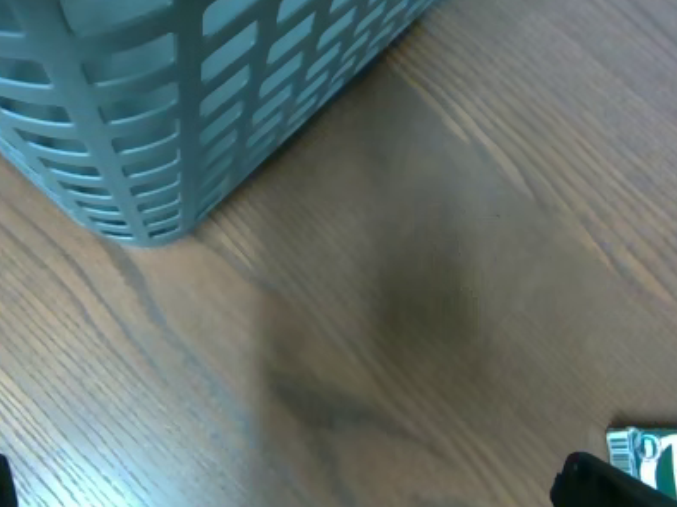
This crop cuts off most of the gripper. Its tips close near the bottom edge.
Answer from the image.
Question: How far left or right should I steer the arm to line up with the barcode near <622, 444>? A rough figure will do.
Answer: Right: 212 millimetres.

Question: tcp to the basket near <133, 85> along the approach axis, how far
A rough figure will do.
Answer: Around 107 millimetres.

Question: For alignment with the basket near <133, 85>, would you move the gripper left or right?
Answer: Left.

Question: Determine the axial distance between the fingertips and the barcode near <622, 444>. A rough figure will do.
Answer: Around 196 millimetres.

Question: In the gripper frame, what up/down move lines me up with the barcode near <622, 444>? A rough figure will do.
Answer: Down: 163 millimetres.

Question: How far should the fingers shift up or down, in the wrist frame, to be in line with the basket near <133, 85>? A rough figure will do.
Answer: Up: 54 millimetres.

